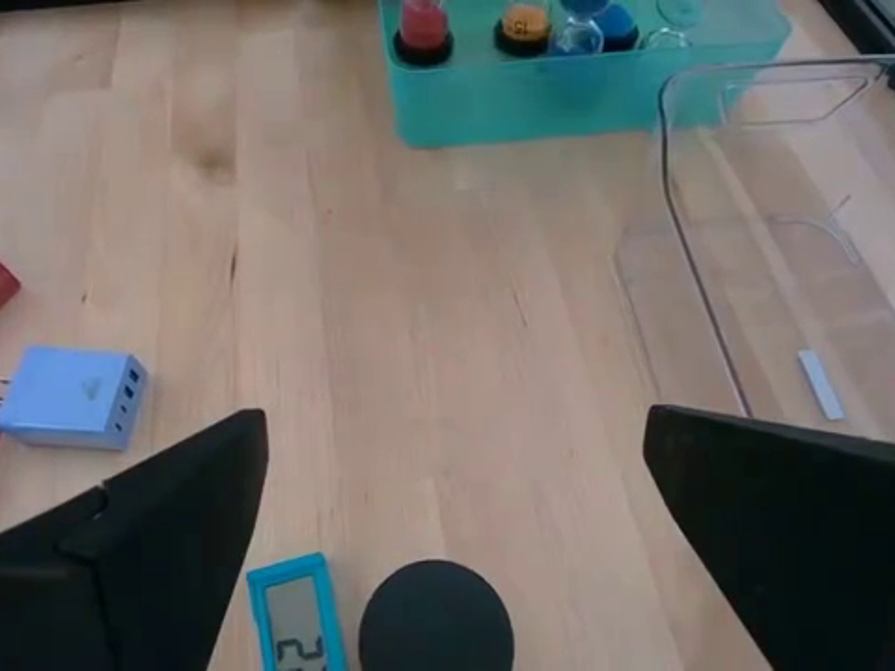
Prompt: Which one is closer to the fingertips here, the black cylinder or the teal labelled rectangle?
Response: The black cylinder.

